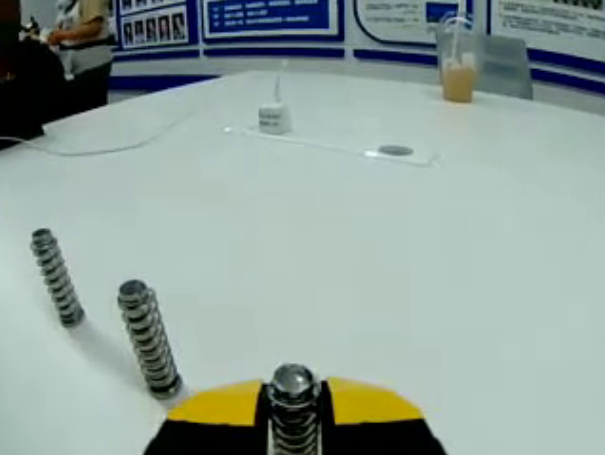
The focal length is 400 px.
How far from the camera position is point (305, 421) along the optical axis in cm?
10.9

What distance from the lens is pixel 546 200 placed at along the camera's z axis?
0.333m

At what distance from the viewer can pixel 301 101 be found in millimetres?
734

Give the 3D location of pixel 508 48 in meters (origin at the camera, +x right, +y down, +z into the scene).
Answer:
(0.891, -0.744, 1.422)

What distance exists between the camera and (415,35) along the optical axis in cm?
194.9

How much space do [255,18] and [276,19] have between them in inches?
6.93

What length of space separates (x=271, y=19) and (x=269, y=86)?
1808mm

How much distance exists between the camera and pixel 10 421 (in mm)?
134

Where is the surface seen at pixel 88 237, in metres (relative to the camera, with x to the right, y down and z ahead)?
(-0.171, 0.010, 0.289)

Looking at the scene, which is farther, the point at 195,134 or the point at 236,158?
the point at 195,134

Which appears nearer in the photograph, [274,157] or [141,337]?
[141,337]

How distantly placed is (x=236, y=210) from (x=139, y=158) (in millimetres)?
208

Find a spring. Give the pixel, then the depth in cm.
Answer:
(290, 436), 11.1 cm

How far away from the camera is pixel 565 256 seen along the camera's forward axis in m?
0.251

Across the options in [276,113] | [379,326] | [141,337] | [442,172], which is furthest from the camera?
[276,113]

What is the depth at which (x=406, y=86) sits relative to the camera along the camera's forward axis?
3.003ft

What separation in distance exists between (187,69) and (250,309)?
321.0cm

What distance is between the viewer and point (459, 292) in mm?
226
